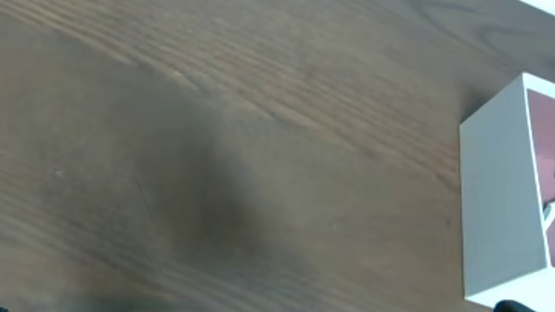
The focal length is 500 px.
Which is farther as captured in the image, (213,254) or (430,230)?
(430,230)

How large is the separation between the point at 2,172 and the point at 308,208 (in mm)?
241

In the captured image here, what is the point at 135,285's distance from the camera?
344mm

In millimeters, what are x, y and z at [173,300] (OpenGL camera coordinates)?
(-74, -103, -349)

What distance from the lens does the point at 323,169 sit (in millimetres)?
448

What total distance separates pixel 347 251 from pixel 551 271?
146 millimetres

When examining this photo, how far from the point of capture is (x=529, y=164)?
0.412 m

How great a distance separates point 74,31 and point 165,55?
0.273 feet

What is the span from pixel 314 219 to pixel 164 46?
0.681 feet

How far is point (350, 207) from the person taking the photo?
439 mm

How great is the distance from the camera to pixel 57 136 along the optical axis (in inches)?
14.79

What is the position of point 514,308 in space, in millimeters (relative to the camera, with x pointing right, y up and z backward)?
(42, -27, -91)

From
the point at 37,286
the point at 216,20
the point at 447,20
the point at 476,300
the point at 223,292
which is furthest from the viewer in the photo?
the point at 447,20

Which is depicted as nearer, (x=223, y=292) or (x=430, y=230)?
(x=223, y=292)

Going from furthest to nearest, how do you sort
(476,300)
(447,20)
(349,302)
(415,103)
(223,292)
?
(447,20), (415,103), (476,300), (349,302), (223,292)

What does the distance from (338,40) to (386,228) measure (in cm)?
21.0

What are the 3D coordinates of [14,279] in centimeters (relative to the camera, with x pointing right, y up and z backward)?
(-17.6, -8.2, -31.8)

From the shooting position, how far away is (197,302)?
1.165ft

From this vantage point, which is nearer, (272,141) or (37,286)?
(37,286)

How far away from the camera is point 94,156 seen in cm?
37.9

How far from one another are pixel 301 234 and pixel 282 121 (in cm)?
10.8

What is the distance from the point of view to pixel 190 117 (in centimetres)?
42.6

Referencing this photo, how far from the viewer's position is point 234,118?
17.35 inches
